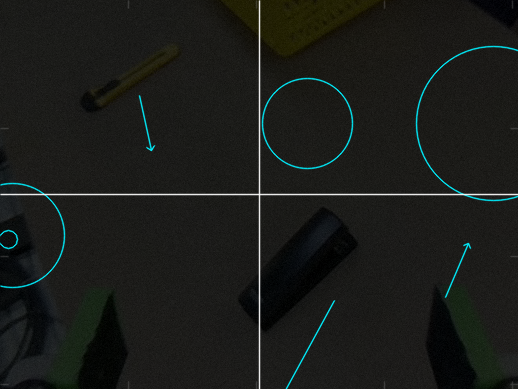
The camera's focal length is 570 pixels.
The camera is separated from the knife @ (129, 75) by 0.713m.
